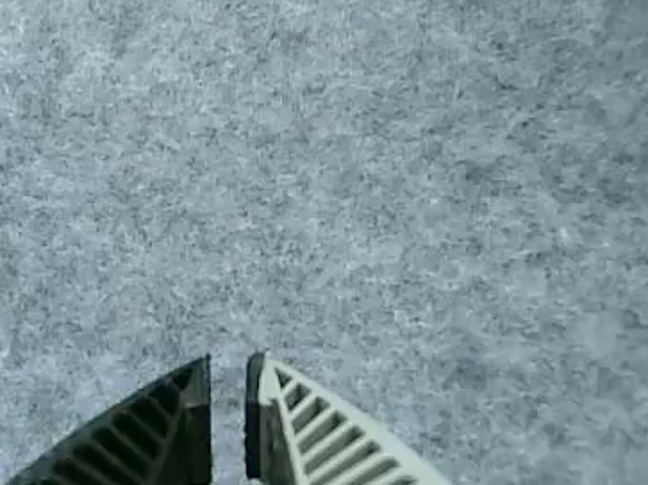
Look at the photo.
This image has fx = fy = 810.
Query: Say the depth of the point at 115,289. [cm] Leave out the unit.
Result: 14.4
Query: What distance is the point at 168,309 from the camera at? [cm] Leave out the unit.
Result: 14.3
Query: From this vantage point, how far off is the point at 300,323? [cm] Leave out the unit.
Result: 14.3
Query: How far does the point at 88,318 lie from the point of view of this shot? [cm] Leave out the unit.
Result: 14.3
